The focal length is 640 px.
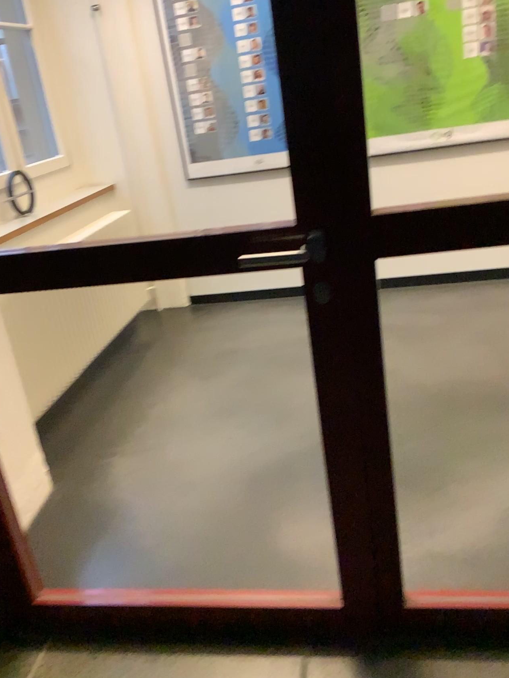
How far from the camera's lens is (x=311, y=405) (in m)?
2.82

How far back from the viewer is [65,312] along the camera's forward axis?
3152mm

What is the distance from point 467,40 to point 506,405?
207 cm

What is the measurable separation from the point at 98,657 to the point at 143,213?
290 centimetres

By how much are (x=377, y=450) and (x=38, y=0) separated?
3.50m

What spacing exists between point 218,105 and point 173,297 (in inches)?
52.3

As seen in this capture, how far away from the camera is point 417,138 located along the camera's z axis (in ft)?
12.0

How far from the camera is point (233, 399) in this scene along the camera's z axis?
300cm

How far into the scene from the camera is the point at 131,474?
8.29 ft

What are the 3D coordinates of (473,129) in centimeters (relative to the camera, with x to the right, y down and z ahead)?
(125, -119, 359)

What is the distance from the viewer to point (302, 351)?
11.1 feet

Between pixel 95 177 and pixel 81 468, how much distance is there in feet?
6.89

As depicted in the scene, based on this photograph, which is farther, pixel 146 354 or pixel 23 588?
pixel 146 354

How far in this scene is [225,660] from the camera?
167cm

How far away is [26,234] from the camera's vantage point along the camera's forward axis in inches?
130

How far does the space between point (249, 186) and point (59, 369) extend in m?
1.65

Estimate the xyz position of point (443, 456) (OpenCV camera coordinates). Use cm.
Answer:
(69, 43, 234)

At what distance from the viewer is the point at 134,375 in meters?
3.40

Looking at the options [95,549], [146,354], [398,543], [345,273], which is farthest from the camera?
[146,354]

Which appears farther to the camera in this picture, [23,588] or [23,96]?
[23,96]

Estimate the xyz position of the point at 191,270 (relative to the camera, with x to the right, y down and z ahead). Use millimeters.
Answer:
(-133, -145, 1350)

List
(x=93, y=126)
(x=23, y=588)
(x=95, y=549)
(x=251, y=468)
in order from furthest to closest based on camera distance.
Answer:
(x=93, y=126)
(x=251, y=468)
(x=95, y=549)
(x=23, y=588)

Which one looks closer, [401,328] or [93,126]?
[401,328]
